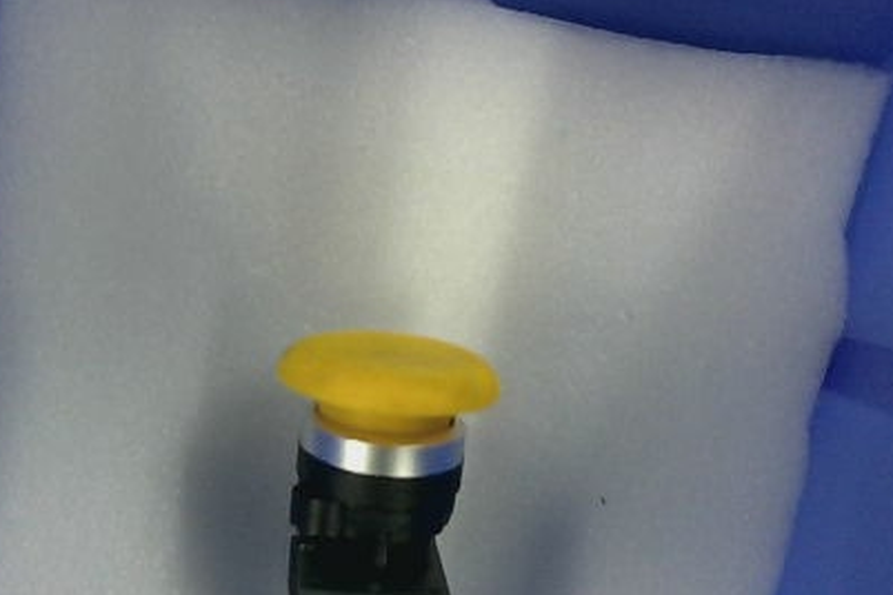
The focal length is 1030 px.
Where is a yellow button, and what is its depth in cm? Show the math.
Position in the image: (380, 385)
Opposite edges: (279, 376), (496, 398)
Size in pixels = sqrt((496 - 279)^2 + (398 - 376)^2) = 218 px
Real size: about 3.9 cm
Distance from the camera = focal length * real size / size in pixels = 1030 * 3.9 / 218 = 18.4 cm
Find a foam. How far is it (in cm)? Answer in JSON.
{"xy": [241, 158], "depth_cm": 19.9}
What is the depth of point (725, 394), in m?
0.209
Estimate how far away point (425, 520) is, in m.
0.175
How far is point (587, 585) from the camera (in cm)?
21.5
